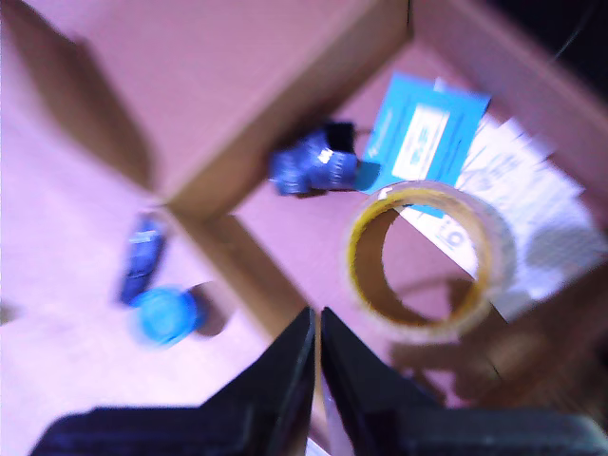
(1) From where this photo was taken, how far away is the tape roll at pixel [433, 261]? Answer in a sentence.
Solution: The distance from the camera to the tape roll at pixel [433, 261] is 28.1 cm.
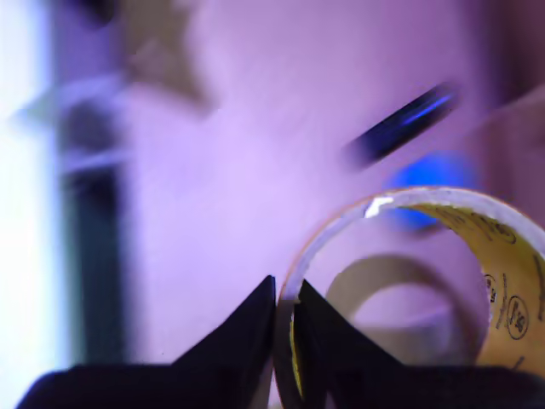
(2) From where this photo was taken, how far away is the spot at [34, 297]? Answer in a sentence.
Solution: The distance from the camera to the spot at [34, 297] is 25.1 cm.
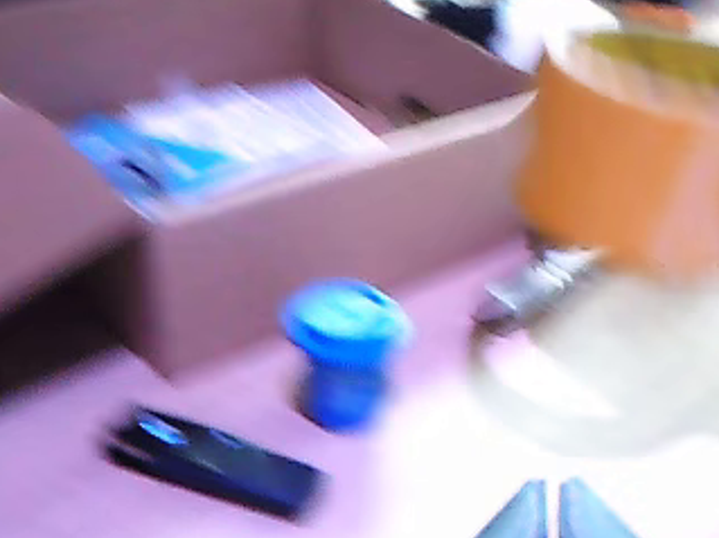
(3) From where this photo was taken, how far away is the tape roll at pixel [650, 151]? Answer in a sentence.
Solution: The distance from the camera to the tape roll at pixel [650, 151] is 24.8 cm.
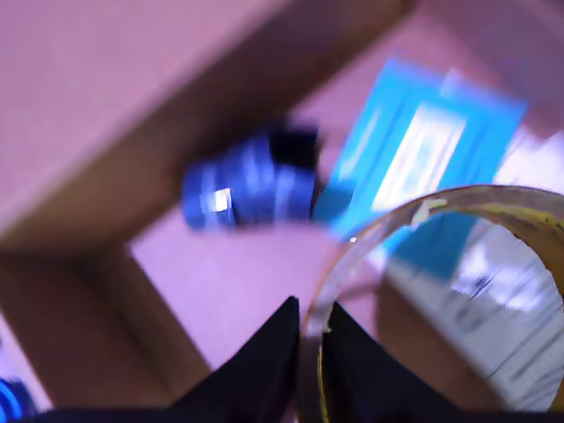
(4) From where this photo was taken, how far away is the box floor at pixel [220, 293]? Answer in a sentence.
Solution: The distance from the camera to the box floor at pixel [220, 293] is 22.2 cm.
